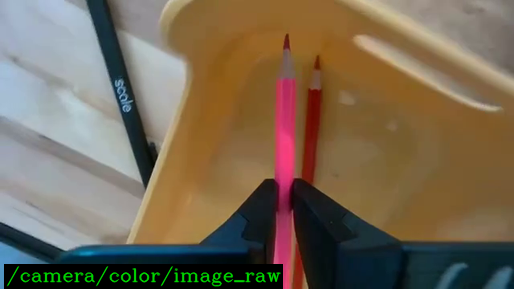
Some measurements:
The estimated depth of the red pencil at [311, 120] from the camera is 6 inches.
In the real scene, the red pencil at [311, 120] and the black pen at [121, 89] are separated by 4 inches, point to point.
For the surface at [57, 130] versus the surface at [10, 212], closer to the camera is the surface at [57, 130].
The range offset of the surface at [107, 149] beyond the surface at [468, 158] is 1 inch.
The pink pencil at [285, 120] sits 4 inches from the camera.
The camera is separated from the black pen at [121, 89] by 6 inches.
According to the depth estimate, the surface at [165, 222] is 7 inches from the camera.
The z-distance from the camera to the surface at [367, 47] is 5 inches.
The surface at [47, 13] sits 6 inches from the camera.
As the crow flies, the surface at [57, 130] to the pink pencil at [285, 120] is 6 inches.
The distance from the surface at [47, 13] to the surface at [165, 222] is 6 inches.
